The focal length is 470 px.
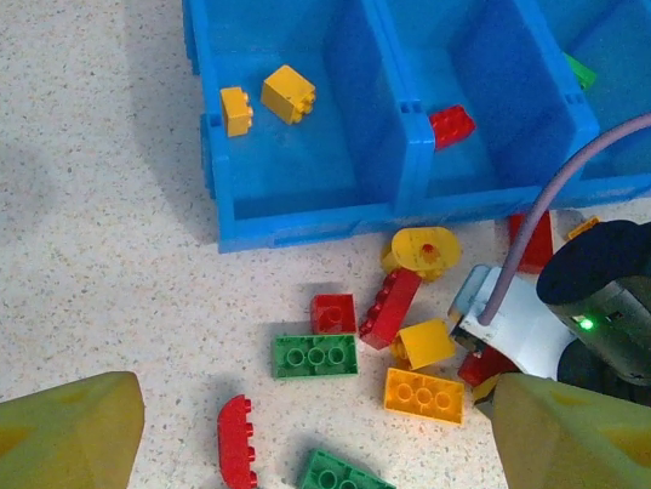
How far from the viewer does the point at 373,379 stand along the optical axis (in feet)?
1.279

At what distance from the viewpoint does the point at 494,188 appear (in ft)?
1.585

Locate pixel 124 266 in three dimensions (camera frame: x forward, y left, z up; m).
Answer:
(0.377, 0.163, -0.018)

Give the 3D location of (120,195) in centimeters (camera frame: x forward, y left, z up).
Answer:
(39.7, 17.6, 4.2)

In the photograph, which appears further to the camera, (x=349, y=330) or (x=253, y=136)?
(x=253, y=136)

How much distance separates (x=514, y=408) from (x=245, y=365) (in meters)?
0.308

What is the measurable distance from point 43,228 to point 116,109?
12.9cm

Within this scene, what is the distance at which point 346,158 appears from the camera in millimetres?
458

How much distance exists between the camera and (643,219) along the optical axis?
1.691ft

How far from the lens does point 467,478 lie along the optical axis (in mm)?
378

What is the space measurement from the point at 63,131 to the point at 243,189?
0.168 metres

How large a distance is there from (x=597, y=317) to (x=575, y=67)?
415mm

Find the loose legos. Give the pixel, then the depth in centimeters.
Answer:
[315,356], 37.5 centimeters

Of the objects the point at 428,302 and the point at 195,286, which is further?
the point at 428,302

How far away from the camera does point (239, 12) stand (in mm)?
429

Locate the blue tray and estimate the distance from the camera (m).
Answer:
[309,220], 0.367 m

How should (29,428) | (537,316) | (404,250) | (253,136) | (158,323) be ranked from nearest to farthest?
(29,428) → (537,316) → (158,323) → (404,250) → (253,136)

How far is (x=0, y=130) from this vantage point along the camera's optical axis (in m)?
0.394

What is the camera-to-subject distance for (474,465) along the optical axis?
383mm
